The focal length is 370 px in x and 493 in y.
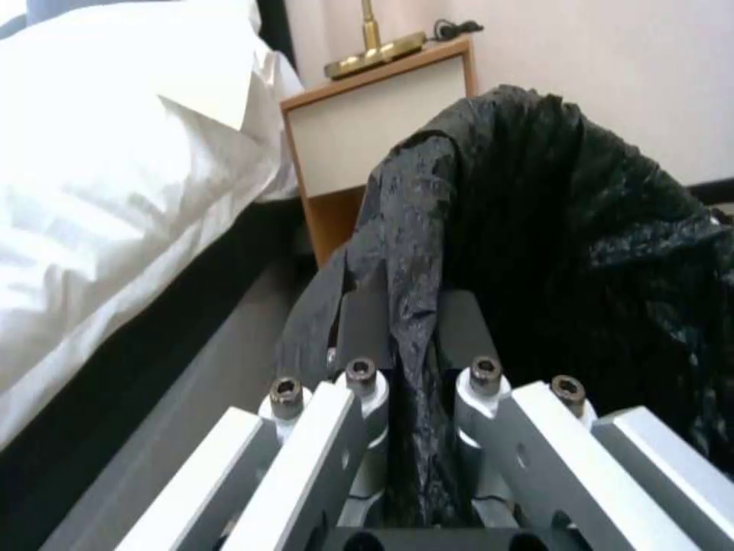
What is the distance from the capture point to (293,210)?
0.99 m

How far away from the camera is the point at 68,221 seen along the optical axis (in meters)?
0.41

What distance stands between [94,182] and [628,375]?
0.54 m

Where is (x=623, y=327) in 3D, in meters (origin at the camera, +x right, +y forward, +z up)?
(0.140, 0.203, -0.020)

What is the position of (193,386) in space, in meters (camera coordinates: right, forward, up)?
(-0.286, 0.614, -0.131)

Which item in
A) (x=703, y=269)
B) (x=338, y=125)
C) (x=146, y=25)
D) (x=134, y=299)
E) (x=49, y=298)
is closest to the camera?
(x=703, y=269)

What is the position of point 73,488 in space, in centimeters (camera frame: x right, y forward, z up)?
(-34.6, 43.7, -18.4)

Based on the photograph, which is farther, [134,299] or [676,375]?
[134,299]

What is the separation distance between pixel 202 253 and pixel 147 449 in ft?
0.83

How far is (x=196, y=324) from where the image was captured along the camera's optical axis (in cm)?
64.1

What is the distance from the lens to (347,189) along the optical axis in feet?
2.71

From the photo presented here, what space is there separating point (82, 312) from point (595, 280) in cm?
48.8

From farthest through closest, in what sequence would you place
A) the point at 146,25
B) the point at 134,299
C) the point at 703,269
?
the point at 146,25 → the point at 134,299 → the point at 703,269

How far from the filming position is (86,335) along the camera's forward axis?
1.370ft

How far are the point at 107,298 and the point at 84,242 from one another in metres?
0.06

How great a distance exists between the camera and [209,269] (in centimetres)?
67.3

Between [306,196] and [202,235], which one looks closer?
[202,235]

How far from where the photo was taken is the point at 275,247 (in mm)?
924

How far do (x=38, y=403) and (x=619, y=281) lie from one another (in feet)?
1.67

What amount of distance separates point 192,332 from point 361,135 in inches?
16.76

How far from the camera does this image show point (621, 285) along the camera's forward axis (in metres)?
0.20

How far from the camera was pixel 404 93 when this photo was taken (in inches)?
28.23

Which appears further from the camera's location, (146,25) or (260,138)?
(260,138)
